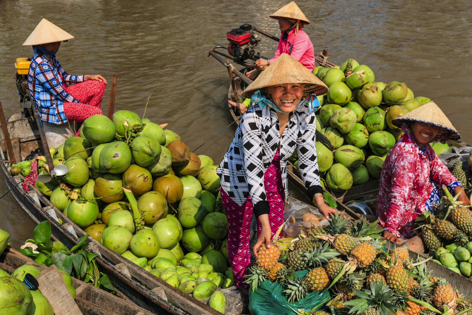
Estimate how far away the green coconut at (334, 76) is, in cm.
492.2
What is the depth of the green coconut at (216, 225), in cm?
313.1
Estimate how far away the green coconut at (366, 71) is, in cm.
488.3
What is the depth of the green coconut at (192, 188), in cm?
352.5
